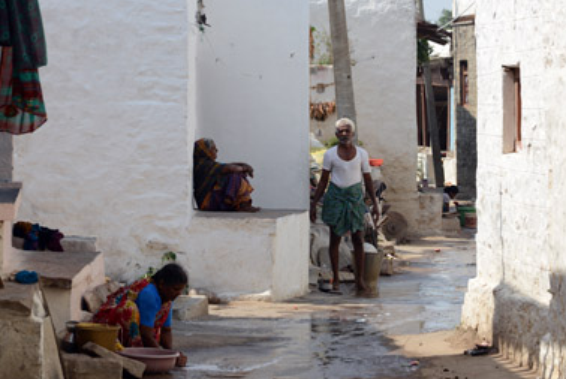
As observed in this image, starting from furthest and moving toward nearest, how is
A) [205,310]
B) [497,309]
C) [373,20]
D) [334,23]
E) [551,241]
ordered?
[373,20]
[334,23]
[205,310]
[497,309]
[551,241]

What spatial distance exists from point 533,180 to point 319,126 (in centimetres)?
1413

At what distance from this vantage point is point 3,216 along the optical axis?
7958 mm

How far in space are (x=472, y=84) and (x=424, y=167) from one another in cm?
309

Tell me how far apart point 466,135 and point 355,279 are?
22.0m

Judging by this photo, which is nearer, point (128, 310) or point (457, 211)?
point (128, 310)

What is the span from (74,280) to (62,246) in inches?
81.8

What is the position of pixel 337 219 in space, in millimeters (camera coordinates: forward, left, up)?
(13276, -594, -325)

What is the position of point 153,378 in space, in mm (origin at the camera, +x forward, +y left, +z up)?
(8417, 882, -1286)

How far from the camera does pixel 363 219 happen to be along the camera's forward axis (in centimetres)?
1327

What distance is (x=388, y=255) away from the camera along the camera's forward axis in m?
16.7

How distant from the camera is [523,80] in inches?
363

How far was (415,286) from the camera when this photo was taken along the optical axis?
14608mm

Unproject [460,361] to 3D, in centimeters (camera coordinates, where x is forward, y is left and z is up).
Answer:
(929, -135, -131)

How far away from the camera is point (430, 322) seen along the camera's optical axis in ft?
37.7

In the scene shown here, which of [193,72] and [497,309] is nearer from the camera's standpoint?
[497,309]

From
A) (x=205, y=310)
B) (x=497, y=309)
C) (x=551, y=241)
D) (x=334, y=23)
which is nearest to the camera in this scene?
(x=551, y=241)

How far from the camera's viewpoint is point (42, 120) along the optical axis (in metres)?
7.96

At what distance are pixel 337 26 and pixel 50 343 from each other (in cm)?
1127

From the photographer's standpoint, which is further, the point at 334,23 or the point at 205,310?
the point at 334,23

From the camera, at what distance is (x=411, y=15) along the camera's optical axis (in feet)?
75.1

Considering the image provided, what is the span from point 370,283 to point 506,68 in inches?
168

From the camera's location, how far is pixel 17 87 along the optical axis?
25.3 ft
